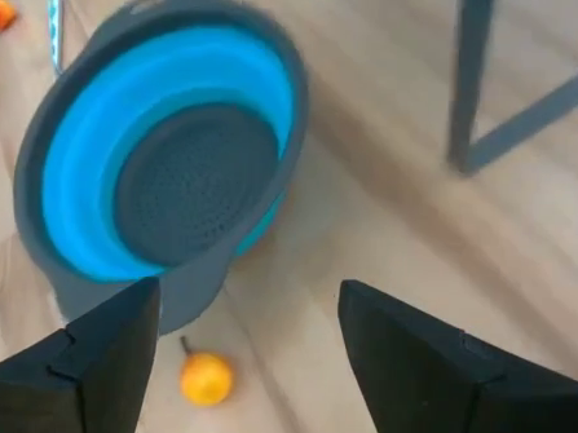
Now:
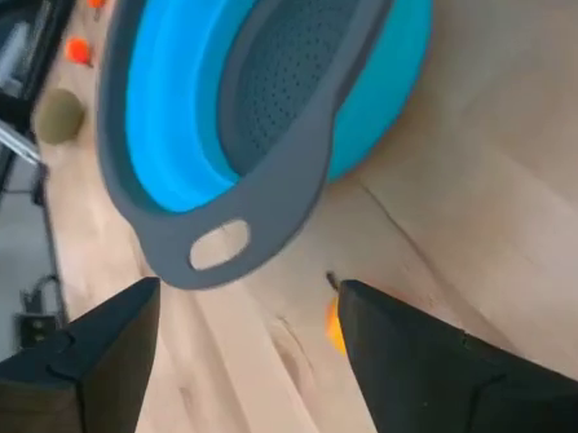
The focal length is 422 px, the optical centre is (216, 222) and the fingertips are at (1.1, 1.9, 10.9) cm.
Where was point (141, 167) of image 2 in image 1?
[51, 220]
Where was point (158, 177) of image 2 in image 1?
[64, 232]
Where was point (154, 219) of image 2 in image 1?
[72, 276]
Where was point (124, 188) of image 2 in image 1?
[39, 238]
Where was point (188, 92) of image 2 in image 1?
[100, 166]
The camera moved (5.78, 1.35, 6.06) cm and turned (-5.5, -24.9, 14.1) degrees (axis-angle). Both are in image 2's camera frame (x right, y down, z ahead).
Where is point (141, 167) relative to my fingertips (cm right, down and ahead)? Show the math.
Same point in image 1: (51, 220)
Lens distortion: small
Without the rotation = (51, 220) rotated by (5.5, 24.9, -14.1) degrees = (240, 196)
Disparity in x = 240 − 141 = 99 px
Pixels from centre = 240 − 216 = 24 px
Depth = (focal length × move right − pixels from centre × move ahead) / disparity = (422 × 5.78 − 24 × 6.06) / 99 = (2439.16 − 145.44) / 99 = 2293.72 / 99 = 23.2 cm
Right of the camera = (x − centre x) × depth / focal length = (141 − 216) × 23.2 / 422 = -4.1 cm
Down from the camera = (y − centre y) × depth / focal length = (167 − 222) × 23.2 / 422 = -3.0 cm
Offset = (right, down, depth) − fingertips = (-4.1, -3.0, 23.2) − (1.1, 1.9, 10.9) = (-5.2, -4.9, 12.3) cm
Between the fingers? no
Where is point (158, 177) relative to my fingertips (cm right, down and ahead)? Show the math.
Same point in image 1: (64, 232)
Lens distortion: small
Without the rotation = (64, 232) rotated by (5.5, 24.9, -14.1) degrees = (254, 205)
Disparity in x = 254 − 158 = 96 px
Pixels from centre = 254 − 216 = 38 px
Depth = (focal length × move right − pixels from centre × move ahead) / disparity = (422 × 5.78 − 38 × 6.06) / 96 = (2439.16 − 230.28) / 96 = 2208.88 / 96 = 23.0 cm
Right of the camera = (x − centre x) × depth / focal length = (158 − 216) × 23.0 / 422 = -3.2 cm
Down from the camera = (y − centre y) × depth / focal length = (177 − 222) × 23.0 / 422 = -2.5 cm
Offset = (right, down, depth) − fingertips = (-3.2, -2.5, 23.0) − (1.1, 1.9, 10.9) = (-4.3, -4.4, 12.1) cm
Between the fingers? no
